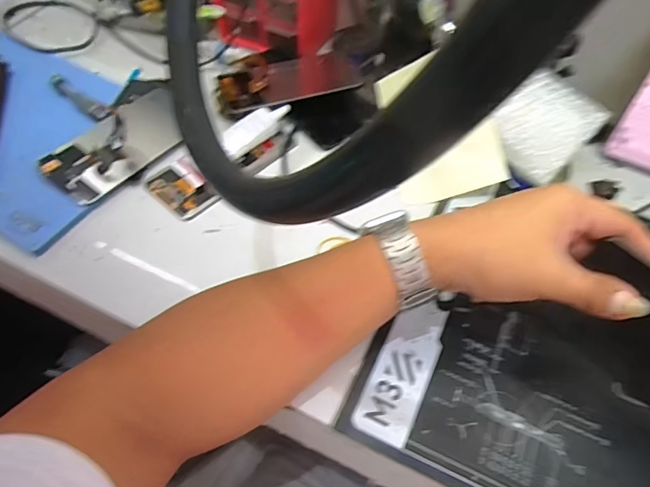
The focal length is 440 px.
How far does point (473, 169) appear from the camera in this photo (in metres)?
0.454

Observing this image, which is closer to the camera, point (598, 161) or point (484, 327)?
point (484, 327)

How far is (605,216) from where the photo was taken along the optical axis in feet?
0.963

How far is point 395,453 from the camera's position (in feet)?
1.018

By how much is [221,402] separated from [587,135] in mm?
423

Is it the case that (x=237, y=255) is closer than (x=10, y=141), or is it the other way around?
(x=237, y=255)

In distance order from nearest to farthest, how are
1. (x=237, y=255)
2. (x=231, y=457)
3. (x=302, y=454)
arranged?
(x=237, y=255), (x=302, y=454), (x=231, y=457)

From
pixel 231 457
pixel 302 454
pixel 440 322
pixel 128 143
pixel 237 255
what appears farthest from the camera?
pixel 231 457

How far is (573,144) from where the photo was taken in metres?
0.443

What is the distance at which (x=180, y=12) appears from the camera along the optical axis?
0.244 meters

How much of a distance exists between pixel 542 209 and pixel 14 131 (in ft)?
1.761

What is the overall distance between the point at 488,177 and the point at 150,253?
0.347 m

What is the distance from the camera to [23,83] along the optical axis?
0.538 meters

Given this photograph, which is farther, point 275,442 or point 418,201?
point 275,442

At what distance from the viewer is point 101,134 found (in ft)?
1.557

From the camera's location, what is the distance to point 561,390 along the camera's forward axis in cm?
33.9

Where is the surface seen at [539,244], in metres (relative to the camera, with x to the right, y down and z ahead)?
(0.139, 0.002, 0.282)

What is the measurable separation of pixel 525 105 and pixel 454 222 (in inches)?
9.19

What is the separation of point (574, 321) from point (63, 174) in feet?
1.643

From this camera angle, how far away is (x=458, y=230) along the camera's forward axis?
291 millimetres

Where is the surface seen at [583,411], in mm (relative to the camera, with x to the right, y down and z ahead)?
(205, 134, 329)

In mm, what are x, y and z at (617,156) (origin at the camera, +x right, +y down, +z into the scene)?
(332, -96, 506)

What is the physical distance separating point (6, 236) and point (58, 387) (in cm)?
20.1
